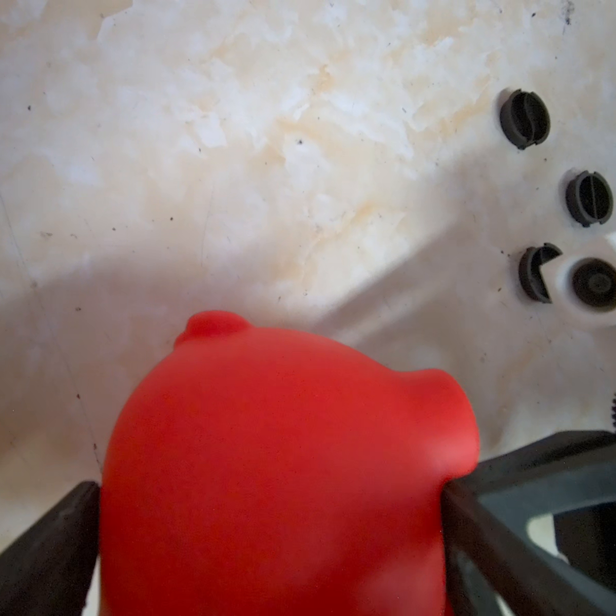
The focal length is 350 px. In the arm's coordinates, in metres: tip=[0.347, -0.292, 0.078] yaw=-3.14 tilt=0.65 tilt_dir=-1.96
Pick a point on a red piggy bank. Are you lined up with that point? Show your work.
Red piggy bank: pixel (285, 454)
Spot straight below the gripper: (265, 500)
Error right in the picture: about -0.002 m
Error up in the picture: about 0.017 m
Picture right, in the arm's axes = (cos(yaw), sin(yaw)) = (cos(-3.14), sin(-3.14)) = (-1.000, -0.002)
Picture up, in the arm's axes = (-sin(yaw), cos(yaw)) = (0.002, -1.000)
Move = error right * picture right + error up * picture up = -0.002 * (-1.000, -0.002) + 0.017 * (0.002, -1.000) = (0.002, -0.017) m
Goal = tip + move = (0.347, -0.292) + (0.002, -0.017) = (0.349, -0.309) m
Length of the move = sqrt(0.002^2 + (-0.017)^2) = 0.017 m
Lined up (within 0.02 m)? 0.017 < 0.02, so yes
